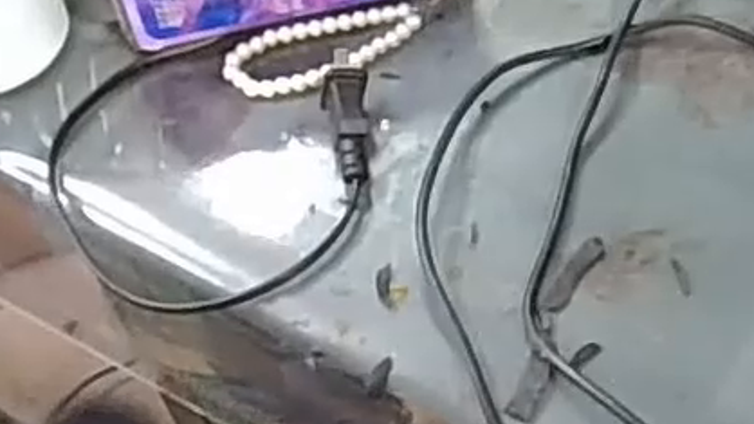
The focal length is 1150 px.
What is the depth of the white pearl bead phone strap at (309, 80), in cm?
55.0
